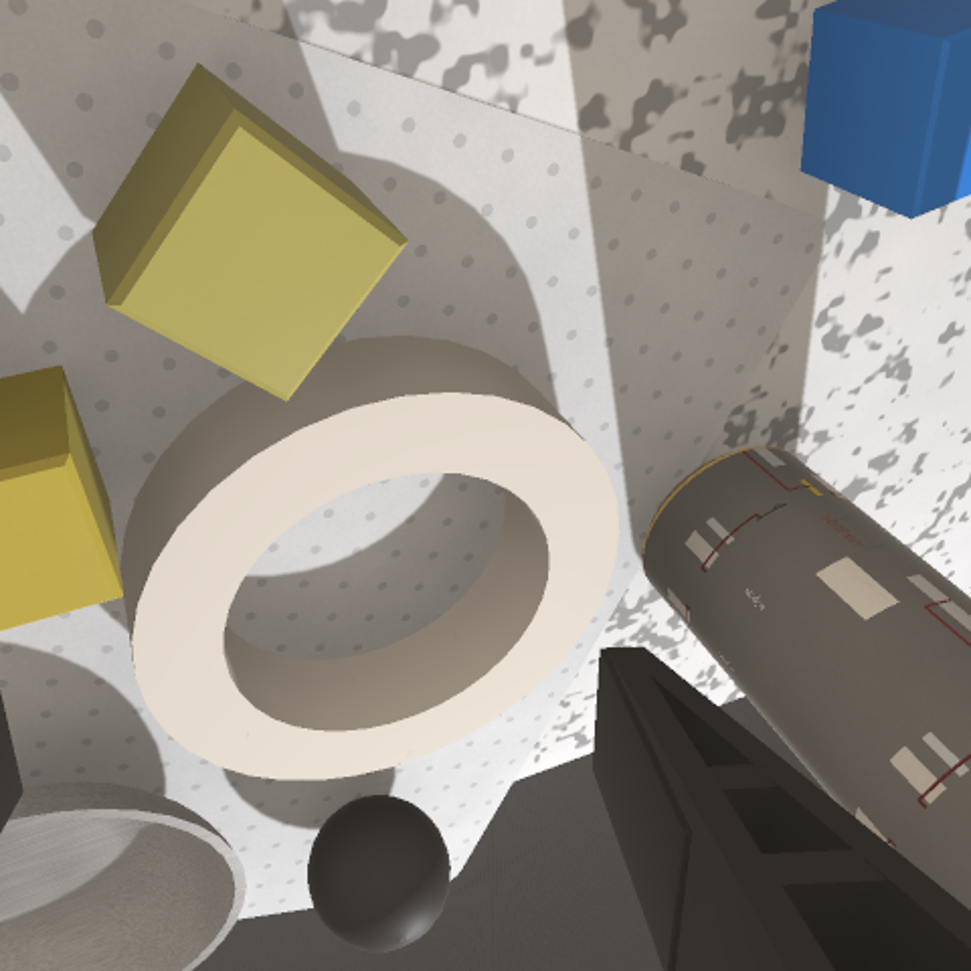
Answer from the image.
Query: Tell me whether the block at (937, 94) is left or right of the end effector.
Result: Right.
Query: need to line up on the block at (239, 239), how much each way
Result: 0.011 meters to the left, then 0.048 meters up.
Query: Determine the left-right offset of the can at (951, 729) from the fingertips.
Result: 0.118 meters to the right.
